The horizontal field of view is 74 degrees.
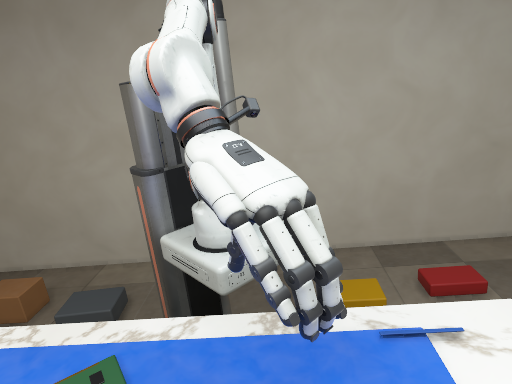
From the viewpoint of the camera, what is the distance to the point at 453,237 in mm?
2418

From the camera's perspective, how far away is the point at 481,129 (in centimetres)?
218.4

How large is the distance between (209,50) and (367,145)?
1.709 metres

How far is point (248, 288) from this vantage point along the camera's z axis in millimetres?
2120

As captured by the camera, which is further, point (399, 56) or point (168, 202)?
point (399, 56)

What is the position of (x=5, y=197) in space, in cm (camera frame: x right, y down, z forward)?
(-183.9, 4.0, 250.4)

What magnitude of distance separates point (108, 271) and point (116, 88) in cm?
131.1

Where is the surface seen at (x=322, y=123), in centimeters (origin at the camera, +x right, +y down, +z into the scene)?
(43.4, -44.7, 222.4)

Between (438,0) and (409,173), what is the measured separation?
1.036m

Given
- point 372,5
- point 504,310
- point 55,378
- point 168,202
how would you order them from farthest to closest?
point 372,5 → point 168,202 → point 504,310 → point 55,378

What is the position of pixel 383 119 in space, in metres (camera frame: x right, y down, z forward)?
(0.821, -0.467, 2.197)

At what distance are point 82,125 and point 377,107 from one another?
195.7cm

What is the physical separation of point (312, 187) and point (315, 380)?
192.3cm

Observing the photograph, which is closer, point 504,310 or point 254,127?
point 504,310

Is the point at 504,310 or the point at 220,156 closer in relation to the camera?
the point at 220,156

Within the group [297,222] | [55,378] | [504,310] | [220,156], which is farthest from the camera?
[504,310]

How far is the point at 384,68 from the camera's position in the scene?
2.104m

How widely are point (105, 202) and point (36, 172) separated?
52.1cm

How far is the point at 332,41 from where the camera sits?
2073 millimetres

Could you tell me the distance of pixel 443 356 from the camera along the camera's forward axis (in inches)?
20.14

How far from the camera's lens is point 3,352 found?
0.612 m

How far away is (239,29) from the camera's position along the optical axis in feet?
6.822

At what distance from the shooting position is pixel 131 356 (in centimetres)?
56.9
